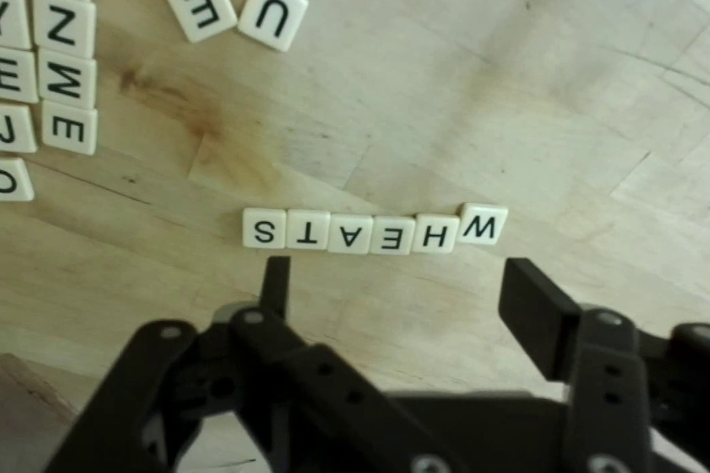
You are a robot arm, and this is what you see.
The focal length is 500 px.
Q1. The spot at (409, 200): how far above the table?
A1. 0.0 centimeters

